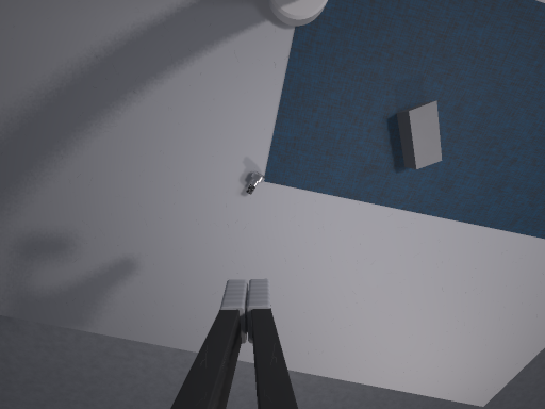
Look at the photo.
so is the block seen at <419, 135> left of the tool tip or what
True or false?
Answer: False
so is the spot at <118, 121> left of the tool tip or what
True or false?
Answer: True
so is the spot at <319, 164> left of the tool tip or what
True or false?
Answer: False
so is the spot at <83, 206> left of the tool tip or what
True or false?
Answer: True
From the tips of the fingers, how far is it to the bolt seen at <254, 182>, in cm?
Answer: That's about 25.0 centimetres.
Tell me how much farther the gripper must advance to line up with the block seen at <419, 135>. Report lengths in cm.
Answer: 23.8 centimetres or so.
